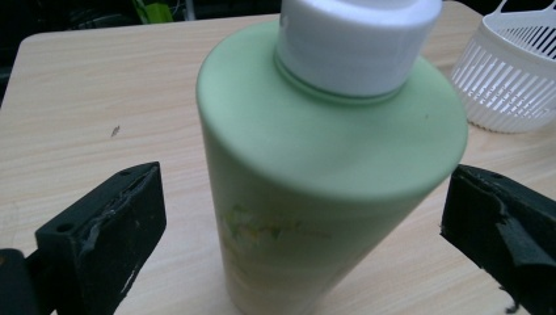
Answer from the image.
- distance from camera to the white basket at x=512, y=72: 30.4 centimeters
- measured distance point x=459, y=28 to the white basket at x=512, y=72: 29.2 centimeters
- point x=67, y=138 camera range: 28.9 centimeters
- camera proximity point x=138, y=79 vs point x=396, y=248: Point x=396, y=248
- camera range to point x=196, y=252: 22.9 centimeters
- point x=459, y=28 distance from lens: 53.4 centimeters
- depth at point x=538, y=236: 6.3 centimeters
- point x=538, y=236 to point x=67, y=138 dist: 35.6 centimeters
